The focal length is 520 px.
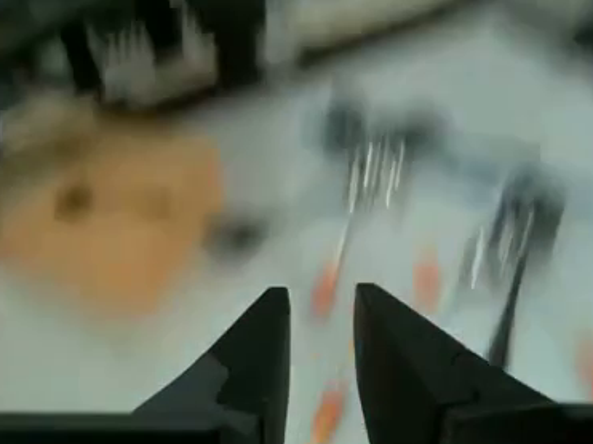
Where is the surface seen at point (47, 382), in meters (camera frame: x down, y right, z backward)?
(0.144, -0.224, -0.449)

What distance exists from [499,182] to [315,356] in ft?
0.861

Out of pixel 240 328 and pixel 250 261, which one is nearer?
pixel 240 328

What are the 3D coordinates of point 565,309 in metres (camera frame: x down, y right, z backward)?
(0.069, 0.211, -0.419)

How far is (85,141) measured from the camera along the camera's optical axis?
0.645 meters

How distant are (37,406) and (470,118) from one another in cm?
53.8

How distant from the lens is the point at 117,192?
0.616 m

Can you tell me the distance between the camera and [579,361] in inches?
15.26

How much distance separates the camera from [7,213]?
0.600 m

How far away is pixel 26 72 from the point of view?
1.986 ft

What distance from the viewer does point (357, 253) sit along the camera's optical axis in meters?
0.495

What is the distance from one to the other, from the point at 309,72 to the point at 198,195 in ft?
1.021

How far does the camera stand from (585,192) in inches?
19.75

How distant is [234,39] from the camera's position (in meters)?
0.640

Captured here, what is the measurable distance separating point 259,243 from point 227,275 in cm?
4.9

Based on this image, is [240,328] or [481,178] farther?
[481,178]

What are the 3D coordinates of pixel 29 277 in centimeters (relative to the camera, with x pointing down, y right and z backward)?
(6.1, -29.3, -55.0)

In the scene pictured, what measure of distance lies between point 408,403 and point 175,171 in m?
0.544

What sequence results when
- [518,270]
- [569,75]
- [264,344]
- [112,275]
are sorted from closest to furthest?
[264,344] < [518,270] < [112,275] < [569,75]

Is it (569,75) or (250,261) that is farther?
(569,75)

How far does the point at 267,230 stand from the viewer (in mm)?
536

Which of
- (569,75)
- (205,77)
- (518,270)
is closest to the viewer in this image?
(518,270)

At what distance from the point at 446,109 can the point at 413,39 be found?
0.602 ft
